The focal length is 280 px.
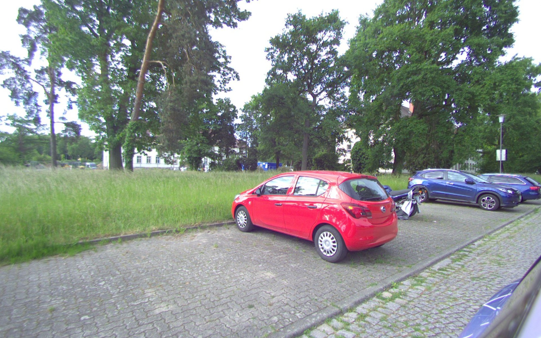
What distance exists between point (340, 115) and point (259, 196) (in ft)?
87.5

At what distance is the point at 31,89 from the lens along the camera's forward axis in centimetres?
3594

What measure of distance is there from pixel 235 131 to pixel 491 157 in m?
52.8

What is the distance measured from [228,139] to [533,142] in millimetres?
54903

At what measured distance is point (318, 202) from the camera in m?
4.98

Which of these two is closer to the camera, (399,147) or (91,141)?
(91,141)

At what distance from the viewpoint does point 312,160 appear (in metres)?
40.1

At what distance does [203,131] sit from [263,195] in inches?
1918

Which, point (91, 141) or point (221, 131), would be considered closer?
point (91, 141)

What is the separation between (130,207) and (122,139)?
20800mm

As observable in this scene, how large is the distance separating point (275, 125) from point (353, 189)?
24543 mm

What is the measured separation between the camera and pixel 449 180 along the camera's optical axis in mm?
12494

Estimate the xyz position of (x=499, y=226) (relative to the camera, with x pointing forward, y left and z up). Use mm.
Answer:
(7886, -6343, -1543)

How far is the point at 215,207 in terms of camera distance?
7.57 metres

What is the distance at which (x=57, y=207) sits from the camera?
5.70 meters

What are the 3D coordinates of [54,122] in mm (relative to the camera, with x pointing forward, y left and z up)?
(35077, 27311, 5655)

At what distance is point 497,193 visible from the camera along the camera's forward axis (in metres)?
11.5

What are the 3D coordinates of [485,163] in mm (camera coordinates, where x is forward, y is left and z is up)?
(63618, -48287, 1286)

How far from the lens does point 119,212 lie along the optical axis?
659 cm

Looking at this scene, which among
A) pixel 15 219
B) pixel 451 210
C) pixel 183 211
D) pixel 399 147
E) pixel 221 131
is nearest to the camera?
pixel 15 219

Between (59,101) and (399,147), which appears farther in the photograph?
(59,101)

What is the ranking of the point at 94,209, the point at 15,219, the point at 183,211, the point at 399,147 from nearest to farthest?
the point at 15,219 < the point at 94,209 < the point at 183,211 < the point at 399,147

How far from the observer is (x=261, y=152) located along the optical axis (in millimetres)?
54615
